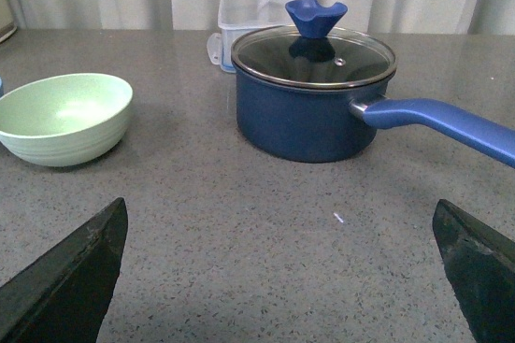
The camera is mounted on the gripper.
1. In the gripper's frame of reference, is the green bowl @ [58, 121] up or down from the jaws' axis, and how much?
down by 13.1 centimeters
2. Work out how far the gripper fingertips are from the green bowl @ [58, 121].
approx 37.5 centimeters
